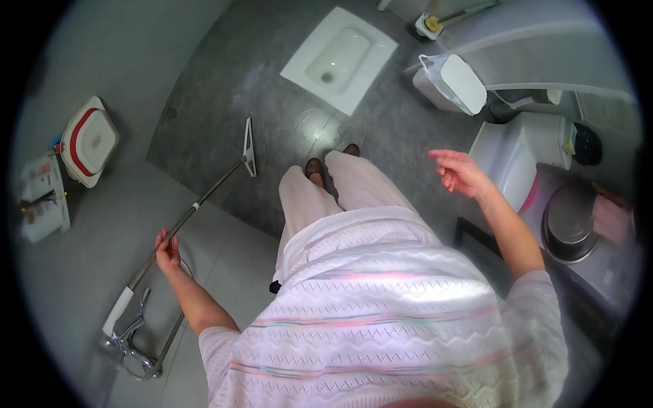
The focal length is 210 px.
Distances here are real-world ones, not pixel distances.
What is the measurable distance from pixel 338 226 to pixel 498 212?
0.289 metres

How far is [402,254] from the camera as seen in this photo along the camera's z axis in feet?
0.668

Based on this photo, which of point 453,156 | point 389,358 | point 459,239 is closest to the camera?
point 389,358

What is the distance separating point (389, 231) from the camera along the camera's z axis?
32.9 centimetres

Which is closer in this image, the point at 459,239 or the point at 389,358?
the point at 389,358

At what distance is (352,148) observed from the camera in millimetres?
1104

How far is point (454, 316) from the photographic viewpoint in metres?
0.138

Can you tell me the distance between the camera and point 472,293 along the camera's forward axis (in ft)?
0.497

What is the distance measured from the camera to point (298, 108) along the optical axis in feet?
3.362

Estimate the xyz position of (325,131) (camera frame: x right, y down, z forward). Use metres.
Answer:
(-0.027, -0.353, 1.085)

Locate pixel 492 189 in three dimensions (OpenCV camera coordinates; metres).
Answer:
(0.292, -0.014, 0.295)

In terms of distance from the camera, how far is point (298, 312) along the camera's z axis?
0.178 metres

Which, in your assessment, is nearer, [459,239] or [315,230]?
[315,230]

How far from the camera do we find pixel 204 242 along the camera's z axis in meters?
0.792

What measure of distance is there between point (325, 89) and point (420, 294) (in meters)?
1.110

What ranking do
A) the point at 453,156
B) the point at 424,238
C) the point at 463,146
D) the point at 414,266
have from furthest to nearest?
the point at 463,146, the point at 453,156, the point at 424,238, the point at 414,266

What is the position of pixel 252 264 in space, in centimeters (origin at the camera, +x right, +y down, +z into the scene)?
(-31.8, 27.5, 78.8)

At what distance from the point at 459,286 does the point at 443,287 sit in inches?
0.69

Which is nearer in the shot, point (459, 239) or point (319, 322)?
point (319, 322)

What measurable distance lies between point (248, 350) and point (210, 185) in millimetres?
1134

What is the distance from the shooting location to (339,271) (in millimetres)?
195

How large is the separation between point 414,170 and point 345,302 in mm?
1147

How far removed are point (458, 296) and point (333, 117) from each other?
1.047m
